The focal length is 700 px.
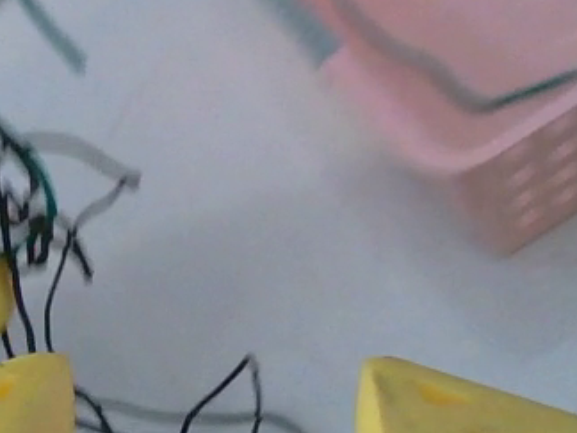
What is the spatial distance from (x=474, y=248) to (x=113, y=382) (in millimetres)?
158

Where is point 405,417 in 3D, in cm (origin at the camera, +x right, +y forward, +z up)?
(1.2, 7.9, -2.1)

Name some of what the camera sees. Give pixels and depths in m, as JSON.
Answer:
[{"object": "table", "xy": [351, 191], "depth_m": 0.303}]

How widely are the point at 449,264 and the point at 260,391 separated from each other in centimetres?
8.6

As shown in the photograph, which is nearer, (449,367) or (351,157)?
(449,367)

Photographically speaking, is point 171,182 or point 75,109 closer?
point 171,182

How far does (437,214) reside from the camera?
28.5 centimetres

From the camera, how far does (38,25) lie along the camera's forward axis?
1.487 feet

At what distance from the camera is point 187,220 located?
0.329m

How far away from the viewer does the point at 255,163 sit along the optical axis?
33.0cm

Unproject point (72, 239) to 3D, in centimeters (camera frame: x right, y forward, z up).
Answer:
(-10.9, 34.6, -1.2)

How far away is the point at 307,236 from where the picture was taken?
30.2 cm

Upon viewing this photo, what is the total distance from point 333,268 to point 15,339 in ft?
0.522

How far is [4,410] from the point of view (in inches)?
2.92

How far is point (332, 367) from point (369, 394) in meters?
0.183

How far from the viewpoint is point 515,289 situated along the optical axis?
0.856ft

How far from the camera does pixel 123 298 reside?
0.321 m

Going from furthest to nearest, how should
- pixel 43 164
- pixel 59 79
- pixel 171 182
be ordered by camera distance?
1. pixel 59 79
2. pixel 43 164
3. pixel 171 182
